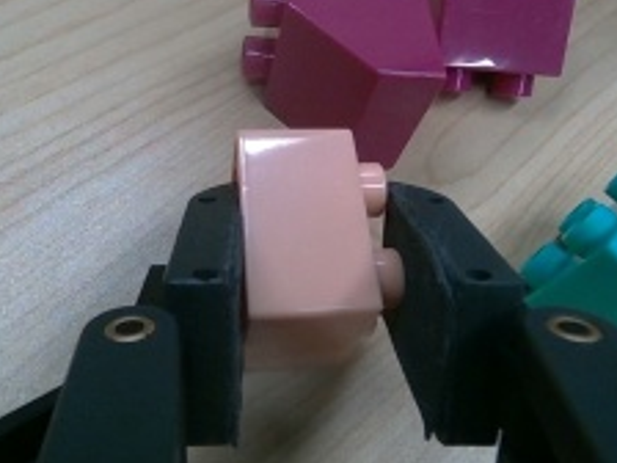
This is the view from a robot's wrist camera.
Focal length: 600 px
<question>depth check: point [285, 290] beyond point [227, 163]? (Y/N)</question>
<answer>N</answer>
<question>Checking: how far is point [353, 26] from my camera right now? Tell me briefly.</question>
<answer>That's 111 mm.</answer>
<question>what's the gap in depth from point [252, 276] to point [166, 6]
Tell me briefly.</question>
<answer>Point [166, 6] sits 70 mm further back.</answer>
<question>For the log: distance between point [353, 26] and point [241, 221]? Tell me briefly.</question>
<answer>Around 50 mm, point to point.</answer>
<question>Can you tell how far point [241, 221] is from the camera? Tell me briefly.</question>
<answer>The depth is 81 mm.</answer>
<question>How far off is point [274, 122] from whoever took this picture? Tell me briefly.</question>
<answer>136 mm.</answer>
